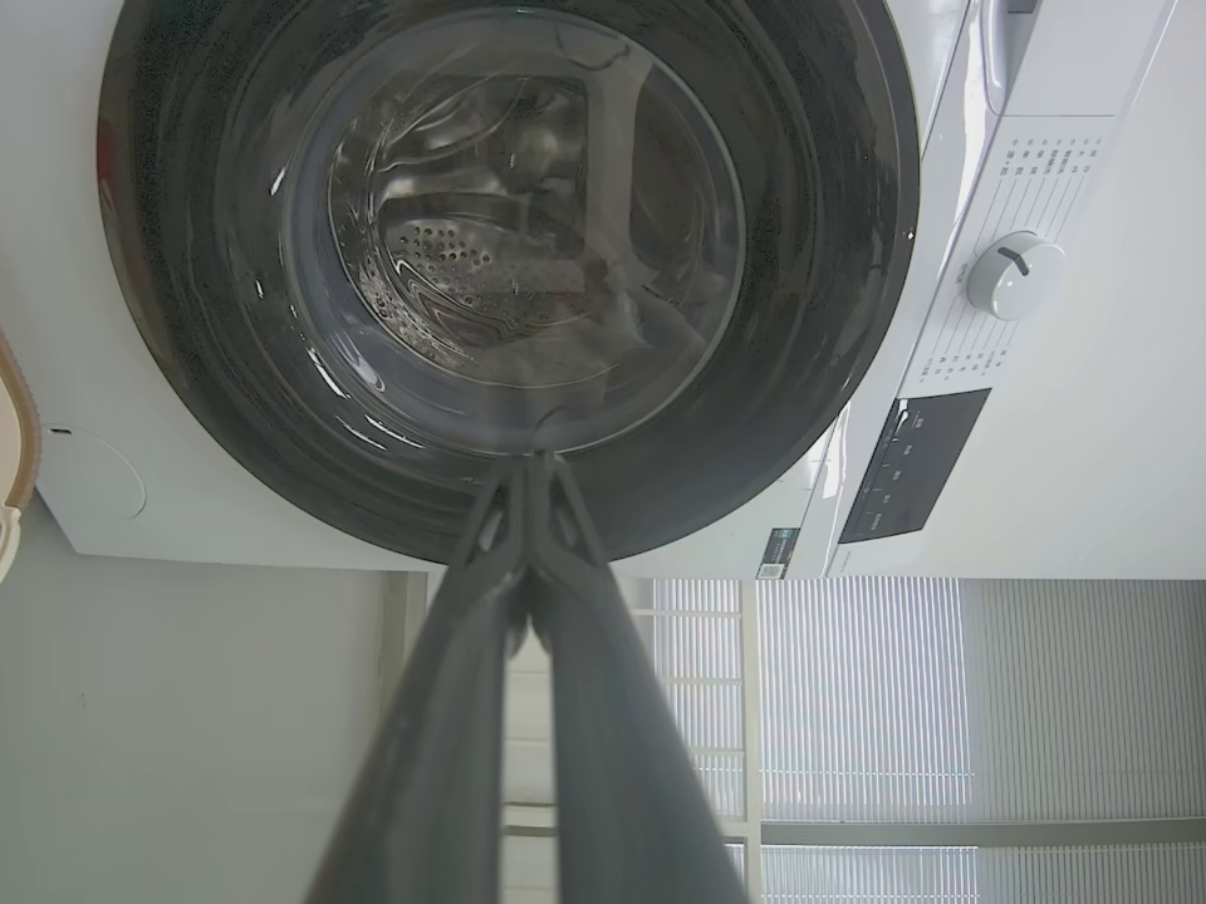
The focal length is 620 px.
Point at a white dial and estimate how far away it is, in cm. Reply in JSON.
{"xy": [1011, 275], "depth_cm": 40.4}
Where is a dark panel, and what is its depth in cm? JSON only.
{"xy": [916, 460], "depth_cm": 51.2}
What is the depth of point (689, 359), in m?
0.447
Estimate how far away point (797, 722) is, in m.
2.019
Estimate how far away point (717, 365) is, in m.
0.436
